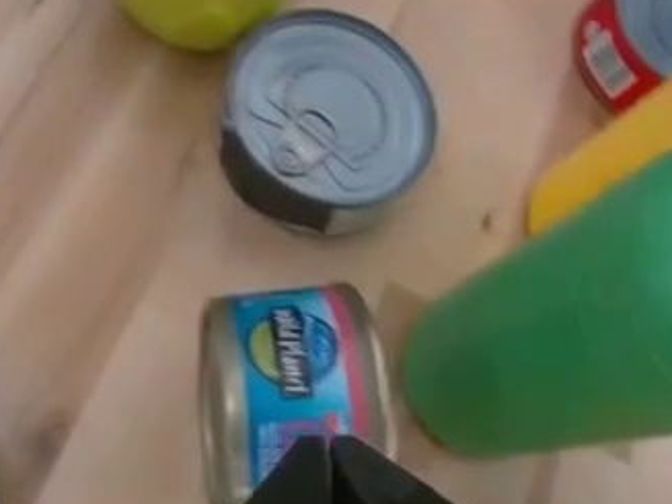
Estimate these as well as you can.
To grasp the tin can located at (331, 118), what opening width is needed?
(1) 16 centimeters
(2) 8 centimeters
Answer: (2) 8 centimeters
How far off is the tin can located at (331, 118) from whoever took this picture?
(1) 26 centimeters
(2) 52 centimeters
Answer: (1) 26 centimeters
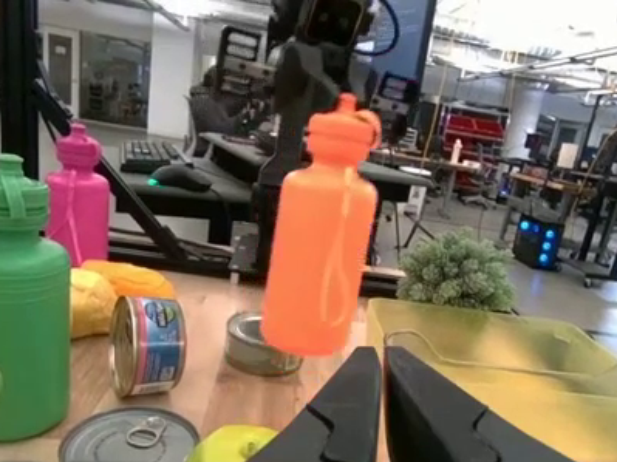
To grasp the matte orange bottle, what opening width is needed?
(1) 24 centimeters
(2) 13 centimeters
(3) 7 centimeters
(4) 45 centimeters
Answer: (3) 7 centimeters
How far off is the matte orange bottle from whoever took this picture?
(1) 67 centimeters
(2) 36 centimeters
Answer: (2) 36 centimeters
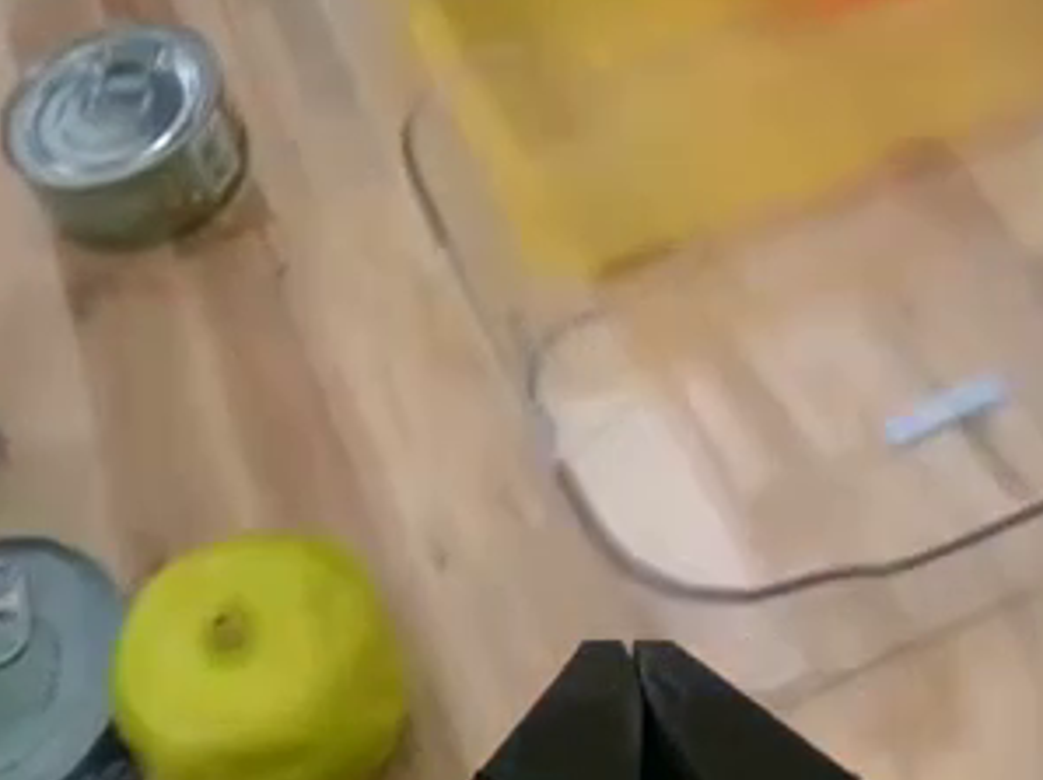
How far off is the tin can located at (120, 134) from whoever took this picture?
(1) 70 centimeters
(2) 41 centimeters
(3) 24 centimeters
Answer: (2) 41 centimeters
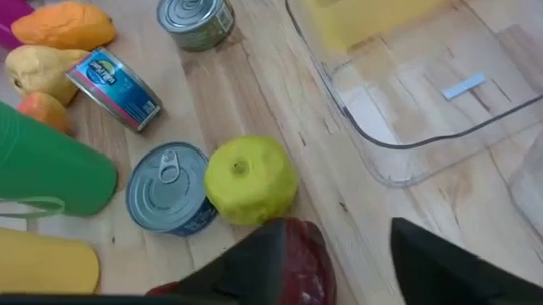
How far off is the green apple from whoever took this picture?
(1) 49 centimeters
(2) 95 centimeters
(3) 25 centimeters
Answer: (3) 25 centimeters
